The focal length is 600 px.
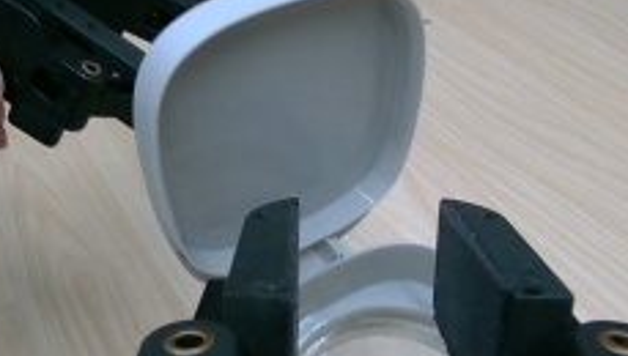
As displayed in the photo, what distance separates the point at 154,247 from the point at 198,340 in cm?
24.1

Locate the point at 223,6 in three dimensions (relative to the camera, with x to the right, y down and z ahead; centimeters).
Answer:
(-2.1, -4.0, 14.1)

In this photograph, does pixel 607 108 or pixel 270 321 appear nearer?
pixel 270 321

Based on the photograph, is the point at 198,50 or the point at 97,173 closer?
the point at 198,50

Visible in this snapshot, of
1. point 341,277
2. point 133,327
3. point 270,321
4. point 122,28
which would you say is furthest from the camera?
point 133,327

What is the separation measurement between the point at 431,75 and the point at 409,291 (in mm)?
267

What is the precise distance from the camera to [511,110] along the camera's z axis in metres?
0.394

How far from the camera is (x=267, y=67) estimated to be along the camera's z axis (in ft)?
0.523

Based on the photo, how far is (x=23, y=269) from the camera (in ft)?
0.954

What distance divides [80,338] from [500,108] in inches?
11.37

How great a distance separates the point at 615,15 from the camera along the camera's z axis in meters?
0.494

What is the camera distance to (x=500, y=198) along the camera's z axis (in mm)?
334

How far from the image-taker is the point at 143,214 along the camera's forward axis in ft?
1.041

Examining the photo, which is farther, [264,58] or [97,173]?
[97,173]

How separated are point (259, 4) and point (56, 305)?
0.199 meters

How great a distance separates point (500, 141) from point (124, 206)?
22.7cm

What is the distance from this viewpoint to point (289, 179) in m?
0.183

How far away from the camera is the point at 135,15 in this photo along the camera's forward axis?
0.212 m

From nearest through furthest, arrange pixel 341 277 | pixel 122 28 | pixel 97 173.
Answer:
pixel 341 277
pixel 122 28
pixel 97 173

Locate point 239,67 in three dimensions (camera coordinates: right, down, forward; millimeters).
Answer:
(-19, -28, 154)

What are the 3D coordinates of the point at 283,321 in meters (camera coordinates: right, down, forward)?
(-0.004, 0.018, 0.075)

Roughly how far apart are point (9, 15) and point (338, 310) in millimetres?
120

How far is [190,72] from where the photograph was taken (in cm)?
14.6
